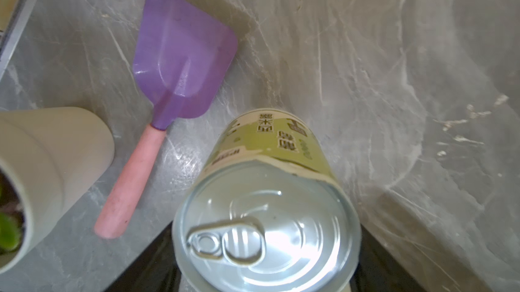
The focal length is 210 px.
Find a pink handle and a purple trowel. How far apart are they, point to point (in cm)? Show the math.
Pink handle: pixel (114, 215), depth ≈ 17.9 cm
Purple trowel: pixel (186, 45), depth ≈ 16.5 cm
Difference in the image plane ≈ 15.0 cm
Depth difference = 17.9 - 16.5 = 1.4 cm
Total distance = √(difference in the image plane² + depth difference²) = √(15.0² + 1.4²) = 15.1 cm
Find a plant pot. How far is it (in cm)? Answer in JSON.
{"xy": [49, 147], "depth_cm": 13.0}
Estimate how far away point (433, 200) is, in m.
0.216
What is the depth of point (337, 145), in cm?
20.1
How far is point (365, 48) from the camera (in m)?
0.181
